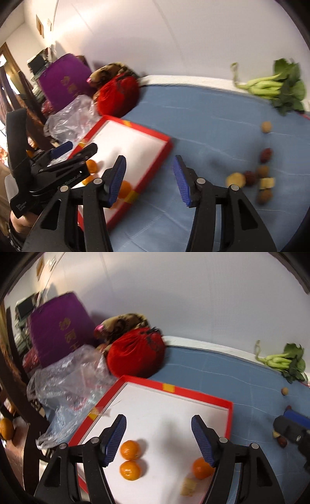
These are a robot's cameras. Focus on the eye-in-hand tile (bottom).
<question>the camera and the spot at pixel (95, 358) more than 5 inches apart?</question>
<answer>Yep.</answer>
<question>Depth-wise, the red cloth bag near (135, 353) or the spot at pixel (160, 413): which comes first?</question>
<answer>spot at pixel (160, 413)</answer>
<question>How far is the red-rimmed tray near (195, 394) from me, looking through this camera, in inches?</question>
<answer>9</answer>
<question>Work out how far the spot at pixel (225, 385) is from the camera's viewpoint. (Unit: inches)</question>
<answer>10</answer>
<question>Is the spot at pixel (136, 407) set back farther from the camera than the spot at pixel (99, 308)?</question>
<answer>Nope.</answer>
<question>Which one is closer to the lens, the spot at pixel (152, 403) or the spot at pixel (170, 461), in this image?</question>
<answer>spot at pixel (170, 461)</answer>
